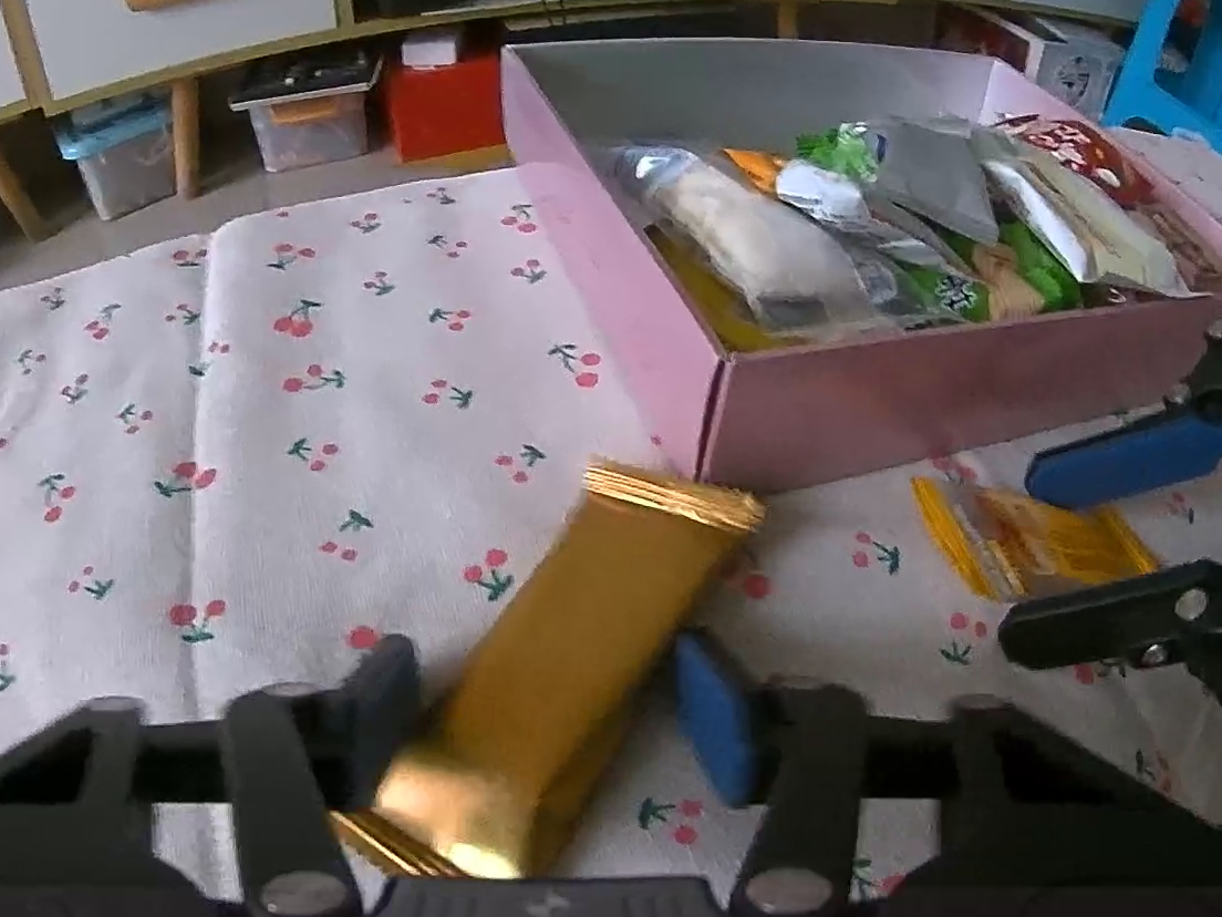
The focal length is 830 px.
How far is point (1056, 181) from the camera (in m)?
0.210
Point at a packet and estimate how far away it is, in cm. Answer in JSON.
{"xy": [1050, 550], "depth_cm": 17.7}
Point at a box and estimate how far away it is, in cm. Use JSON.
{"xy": [884, 395], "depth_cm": 17.6}
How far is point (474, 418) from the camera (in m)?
0.213
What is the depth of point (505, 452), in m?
0.204
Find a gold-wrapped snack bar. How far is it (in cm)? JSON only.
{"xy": [583, 640], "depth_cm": 15.3}
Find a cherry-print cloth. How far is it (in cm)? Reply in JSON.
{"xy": [107, 429], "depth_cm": 21.4}
